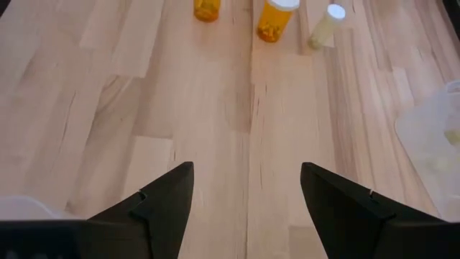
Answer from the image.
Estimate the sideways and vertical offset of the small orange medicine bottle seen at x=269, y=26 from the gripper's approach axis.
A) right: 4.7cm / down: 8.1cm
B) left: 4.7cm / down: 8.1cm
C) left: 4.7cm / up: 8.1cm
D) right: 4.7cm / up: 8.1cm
D
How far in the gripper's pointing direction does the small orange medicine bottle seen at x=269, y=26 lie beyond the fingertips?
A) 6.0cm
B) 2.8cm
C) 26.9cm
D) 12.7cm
C
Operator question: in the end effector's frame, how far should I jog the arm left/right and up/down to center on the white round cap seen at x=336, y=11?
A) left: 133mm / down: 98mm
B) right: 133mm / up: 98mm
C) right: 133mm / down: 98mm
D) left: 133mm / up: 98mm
B
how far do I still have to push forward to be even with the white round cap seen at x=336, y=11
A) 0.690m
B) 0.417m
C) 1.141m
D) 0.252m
D
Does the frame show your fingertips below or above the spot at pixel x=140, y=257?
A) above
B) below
A
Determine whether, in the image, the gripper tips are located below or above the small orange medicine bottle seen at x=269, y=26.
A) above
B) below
B
